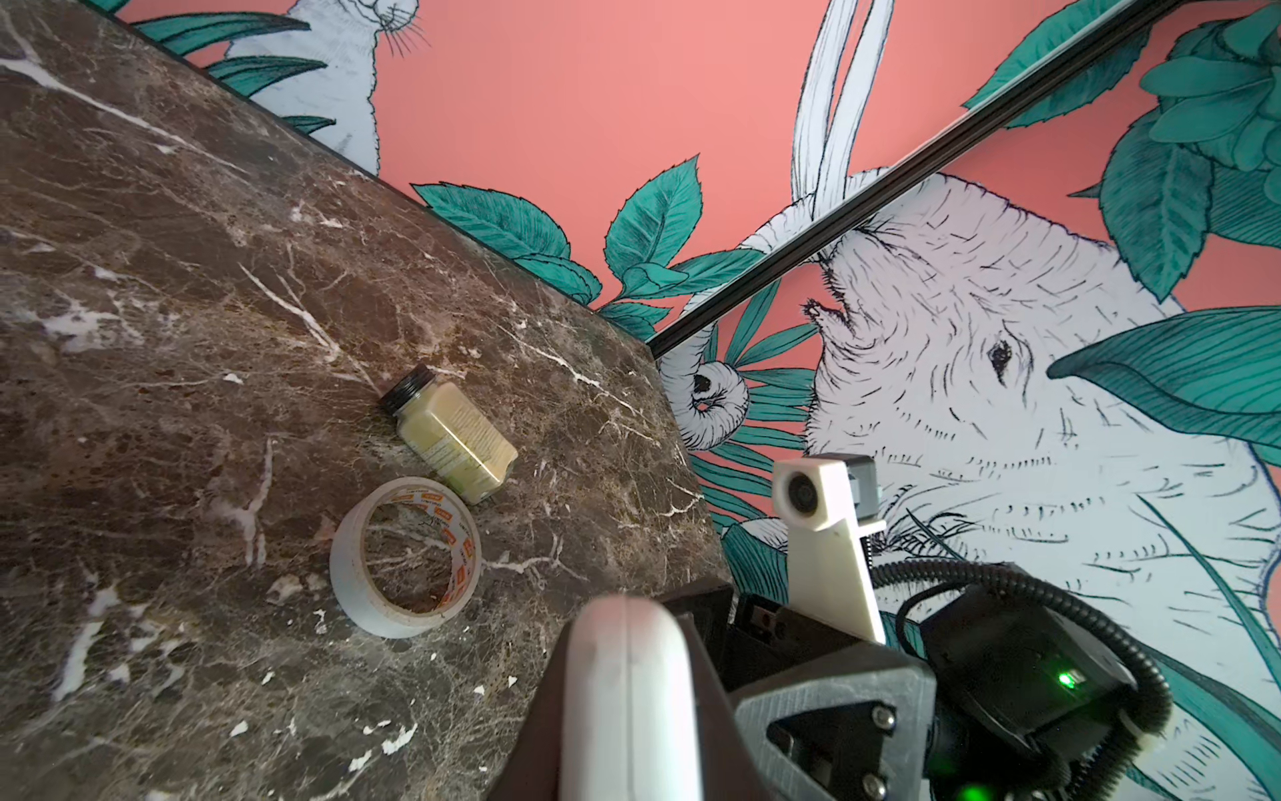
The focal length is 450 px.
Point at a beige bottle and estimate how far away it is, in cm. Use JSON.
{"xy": [442, 426], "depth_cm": 33.2}
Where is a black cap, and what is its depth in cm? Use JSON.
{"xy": [420, 376], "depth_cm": 33.5}
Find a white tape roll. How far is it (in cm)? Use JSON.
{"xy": [389, 621], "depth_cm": 25.9}
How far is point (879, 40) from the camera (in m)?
0.571
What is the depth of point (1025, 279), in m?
0.637
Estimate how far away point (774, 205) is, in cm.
74.3
